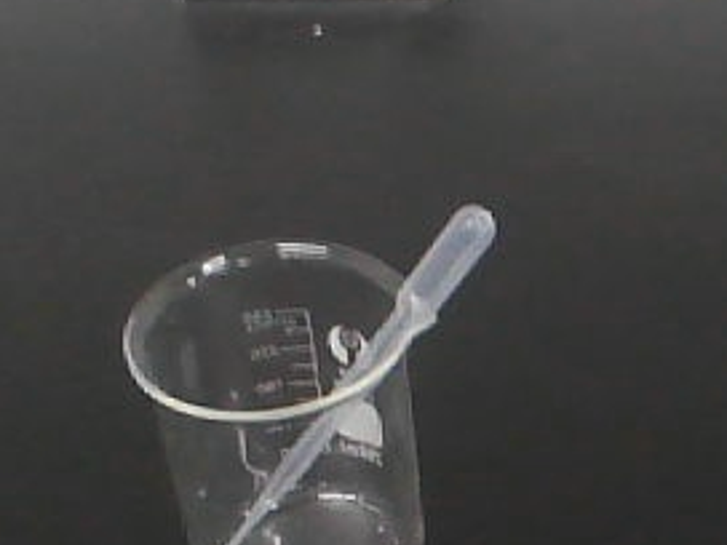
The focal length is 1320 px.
Tell me the distance from the camera to the spot at pixel x=12, y=332. (Unit: metres)
=> 0.525 m
In this picture, how far from the camera is the spot at pixel x=370, y=484 (metres)?
=> 0.357 m
the depth at the spot at pixel x=94, y=463 (metres)?
=> 0.457 m
Depth to the spot at pixel x=295, y=97, please. (Unit: metres)
=> 0.666 m
What's farther from the viewpoint: the spot at pixel x=260, y=319 or the spot at pixel x=626, y=345?
=> The spot at pixel x=626, y=345
How far off is the spot at pixel x=698, y=207 from whoever took this picture (metres)?
=> 0.550 m
Compute the norm of the vector from the spot at pixel x=370, y=484 to the spot at pixel x=94, y=463. (Unit: metres)
=> 0.135 m
